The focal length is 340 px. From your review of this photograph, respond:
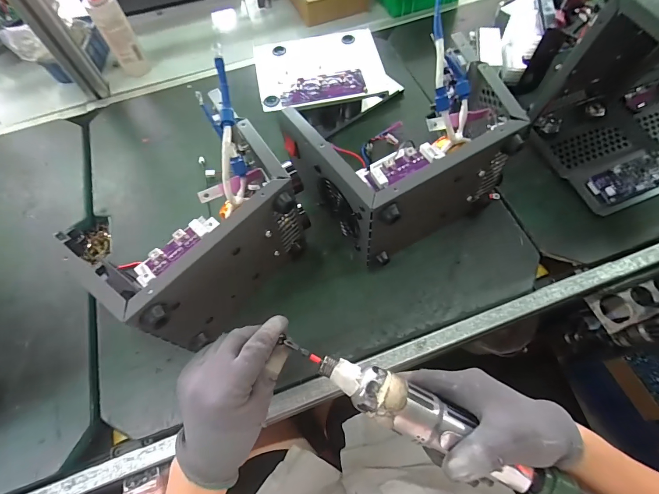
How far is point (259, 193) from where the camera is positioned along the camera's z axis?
34.8 cm

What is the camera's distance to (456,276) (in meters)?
0.45

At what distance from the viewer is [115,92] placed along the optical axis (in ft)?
2.16

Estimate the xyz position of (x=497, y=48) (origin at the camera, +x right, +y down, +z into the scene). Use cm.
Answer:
(29.2, -34.5, 58.7)

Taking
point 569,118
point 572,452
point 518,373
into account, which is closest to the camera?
point 572,452

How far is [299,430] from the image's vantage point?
60.7cm

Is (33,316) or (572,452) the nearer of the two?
(572,452)

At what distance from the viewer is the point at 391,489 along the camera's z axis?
1.218ft

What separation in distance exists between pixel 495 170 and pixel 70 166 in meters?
0.67

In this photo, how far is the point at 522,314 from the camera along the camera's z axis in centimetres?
42.6

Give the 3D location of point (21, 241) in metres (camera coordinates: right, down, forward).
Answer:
(-0.466, -0.008, 0.512)

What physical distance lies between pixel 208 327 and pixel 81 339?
0.19 m

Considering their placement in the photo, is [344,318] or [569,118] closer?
[344,318]

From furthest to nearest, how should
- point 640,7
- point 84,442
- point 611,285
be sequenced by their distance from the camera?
point 611,285, point 84,442, point 640,7

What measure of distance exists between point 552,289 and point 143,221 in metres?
0.59

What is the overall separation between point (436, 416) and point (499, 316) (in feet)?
0.68

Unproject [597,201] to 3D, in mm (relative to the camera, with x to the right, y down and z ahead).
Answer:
(369, -62, 465)

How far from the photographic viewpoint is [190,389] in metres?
0.28

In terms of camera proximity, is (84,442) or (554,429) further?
(84,442)

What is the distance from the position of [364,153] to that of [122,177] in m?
0.40

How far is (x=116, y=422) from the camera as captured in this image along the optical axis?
15.72 inches

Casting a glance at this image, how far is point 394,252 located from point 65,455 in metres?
0.46

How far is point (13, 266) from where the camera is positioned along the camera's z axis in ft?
1.63
